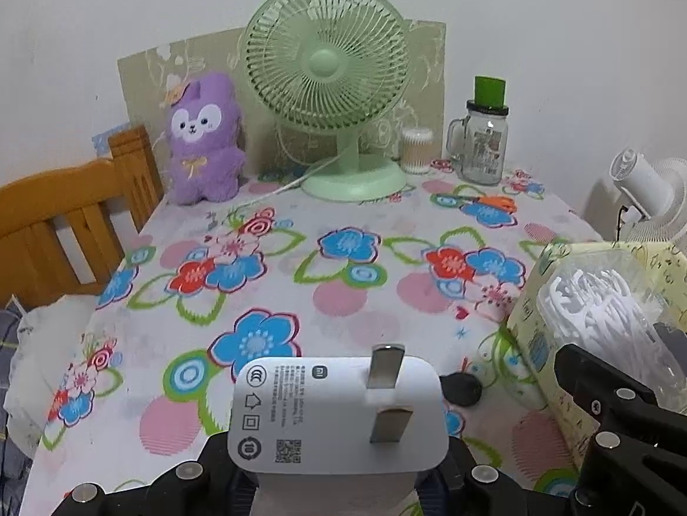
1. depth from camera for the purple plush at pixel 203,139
507 millimeters
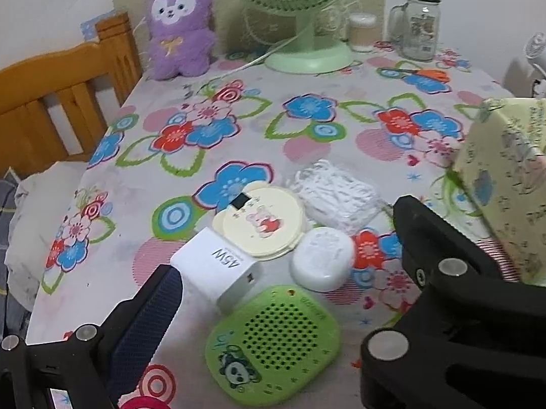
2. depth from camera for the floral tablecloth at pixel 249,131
389 millimeters
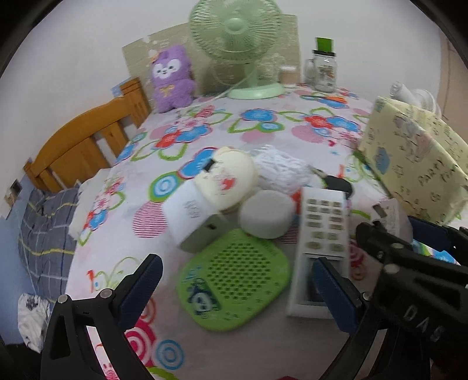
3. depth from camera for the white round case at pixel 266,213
157 millimeters
